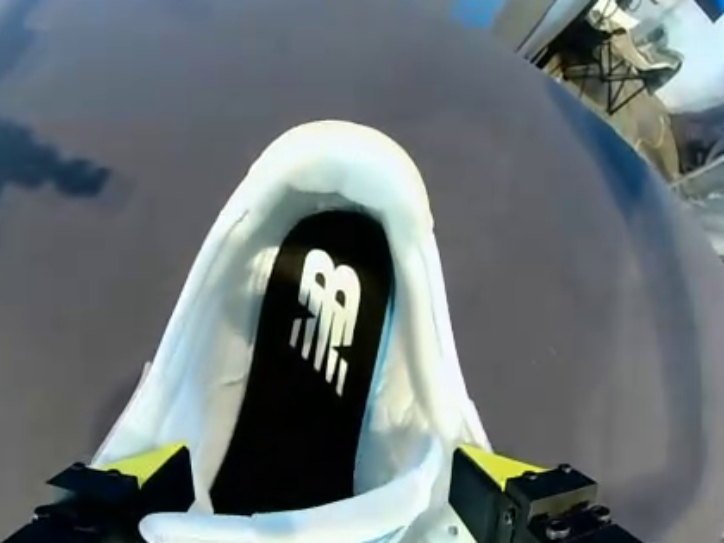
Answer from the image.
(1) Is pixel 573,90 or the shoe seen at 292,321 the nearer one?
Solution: Closer: the shoe seen at 292,321
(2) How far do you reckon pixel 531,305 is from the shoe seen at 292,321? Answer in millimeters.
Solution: I'd say 166 mm.
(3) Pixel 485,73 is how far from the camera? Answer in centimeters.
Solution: 28.3 cm or so.
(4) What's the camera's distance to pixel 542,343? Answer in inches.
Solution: 8.9 in or so.
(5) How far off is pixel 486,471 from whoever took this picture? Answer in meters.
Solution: 0.081 m or so.
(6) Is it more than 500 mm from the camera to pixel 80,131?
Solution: no
